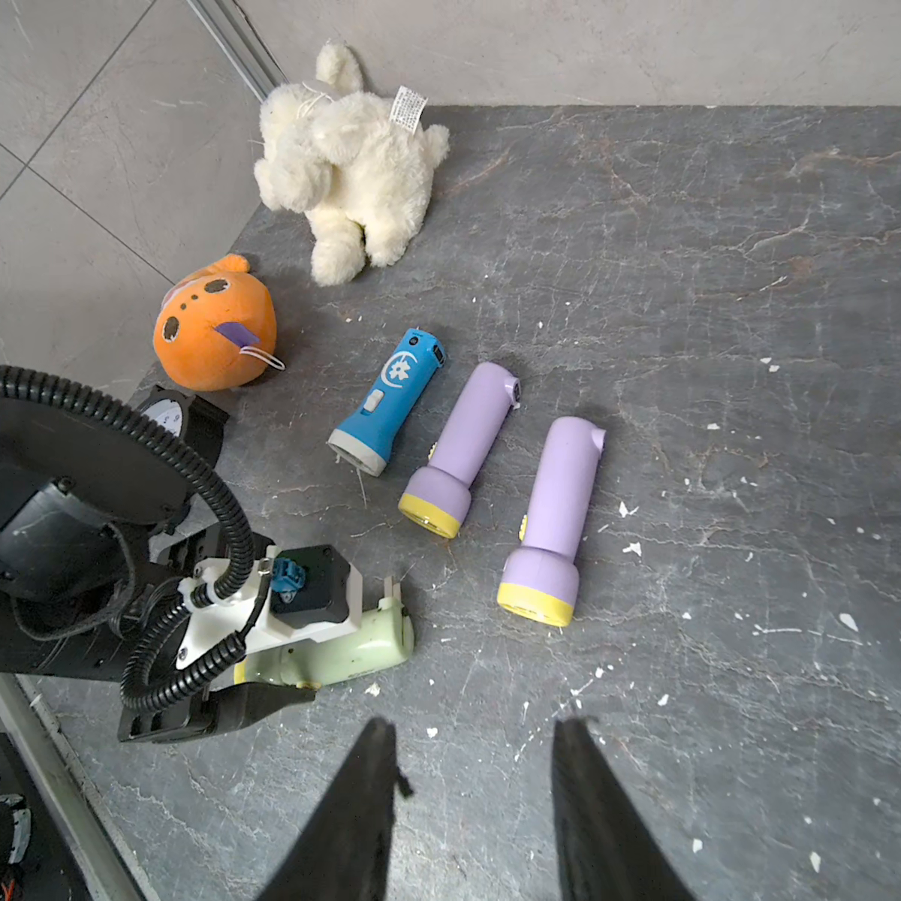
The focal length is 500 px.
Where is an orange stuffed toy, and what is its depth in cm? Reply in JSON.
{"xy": [217, 311], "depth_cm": 44.9}
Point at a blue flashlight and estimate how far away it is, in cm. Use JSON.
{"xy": [363, 439], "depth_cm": 38.0}
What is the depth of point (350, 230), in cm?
49.0
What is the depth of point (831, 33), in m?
0.345
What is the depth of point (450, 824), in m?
0.297
